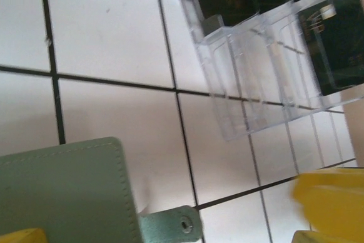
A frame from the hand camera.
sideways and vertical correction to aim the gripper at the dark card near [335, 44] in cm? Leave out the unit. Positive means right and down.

(15.8, -6.0)

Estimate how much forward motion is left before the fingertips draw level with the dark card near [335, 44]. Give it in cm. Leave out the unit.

18.4

